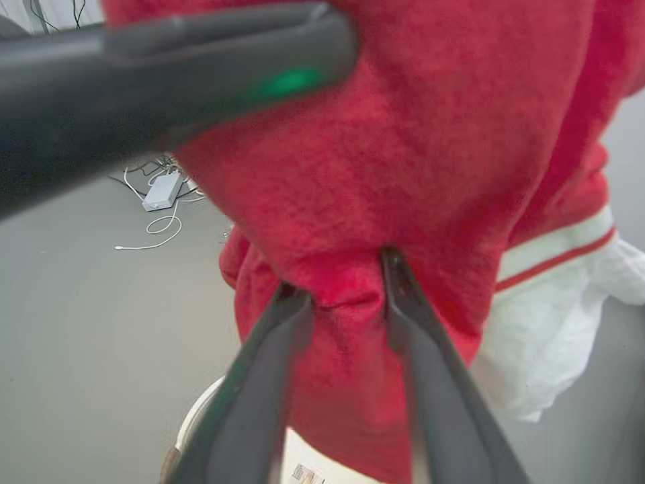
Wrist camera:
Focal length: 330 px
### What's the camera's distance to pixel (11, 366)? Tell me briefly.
Approximately 751 mm.

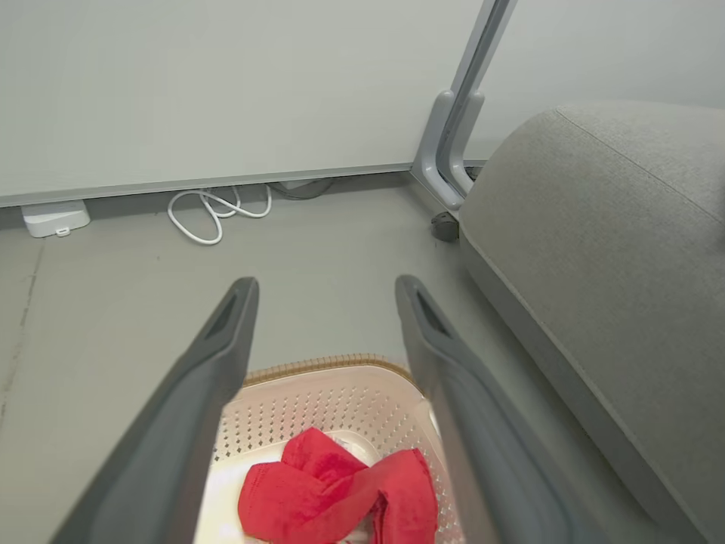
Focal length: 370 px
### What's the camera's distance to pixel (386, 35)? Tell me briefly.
Approximately 586 mm.

